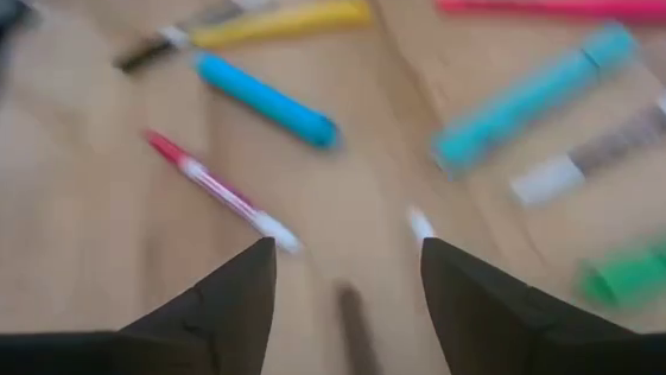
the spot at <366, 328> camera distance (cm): 17.5
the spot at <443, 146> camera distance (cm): 19.4
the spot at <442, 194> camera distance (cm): 19.8
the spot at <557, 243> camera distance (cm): 17.7
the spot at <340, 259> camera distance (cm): 19.3
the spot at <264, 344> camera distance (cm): 8.9
